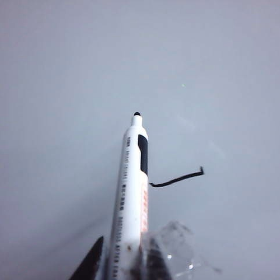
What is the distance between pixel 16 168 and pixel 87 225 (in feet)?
0.33

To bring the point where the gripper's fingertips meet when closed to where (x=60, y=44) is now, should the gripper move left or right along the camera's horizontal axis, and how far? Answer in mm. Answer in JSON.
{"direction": "left", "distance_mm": 73}

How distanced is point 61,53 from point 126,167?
17.7 centimetres

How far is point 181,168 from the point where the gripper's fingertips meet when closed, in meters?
0.13

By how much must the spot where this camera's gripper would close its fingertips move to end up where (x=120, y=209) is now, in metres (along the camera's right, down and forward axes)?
(-0.003, -0.007, 0.016)

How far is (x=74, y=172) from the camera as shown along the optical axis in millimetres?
260

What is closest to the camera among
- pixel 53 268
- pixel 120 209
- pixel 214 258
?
pixel 120 209

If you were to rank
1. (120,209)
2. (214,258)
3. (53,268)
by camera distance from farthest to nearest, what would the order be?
(53,268) > (214,258) > (120,209)

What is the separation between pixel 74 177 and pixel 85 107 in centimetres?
6.9

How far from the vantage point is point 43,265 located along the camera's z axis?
0.943 feet

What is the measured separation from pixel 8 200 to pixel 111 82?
0.17m

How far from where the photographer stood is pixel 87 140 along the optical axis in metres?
0.26

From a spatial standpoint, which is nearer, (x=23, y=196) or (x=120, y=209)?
(x=120, y=209)

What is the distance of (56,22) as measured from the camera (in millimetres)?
264

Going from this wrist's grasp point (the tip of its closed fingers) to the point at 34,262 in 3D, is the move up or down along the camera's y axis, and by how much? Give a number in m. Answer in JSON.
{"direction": "down", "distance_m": 0.094}

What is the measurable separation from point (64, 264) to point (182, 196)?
148 mm

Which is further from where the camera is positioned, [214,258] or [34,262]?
[34,262]

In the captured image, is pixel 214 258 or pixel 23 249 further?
pixel 23 249

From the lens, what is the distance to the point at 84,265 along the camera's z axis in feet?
0.29

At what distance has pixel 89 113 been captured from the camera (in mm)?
255

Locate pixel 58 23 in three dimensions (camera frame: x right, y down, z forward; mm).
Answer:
(-80, -114, 264)

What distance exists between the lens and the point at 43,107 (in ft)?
0.88

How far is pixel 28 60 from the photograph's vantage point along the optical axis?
0.27m

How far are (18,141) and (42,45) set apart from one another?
0.333 ft

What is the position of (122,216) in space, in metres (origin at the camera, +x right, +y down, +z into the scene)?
(-0.007, 0.031, 0.109)

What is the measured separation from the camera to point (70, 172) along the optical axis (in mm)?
262

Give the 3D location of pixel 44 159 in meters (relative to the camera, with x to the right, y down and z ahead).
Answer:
(-0.096, 0.020, 0.273)
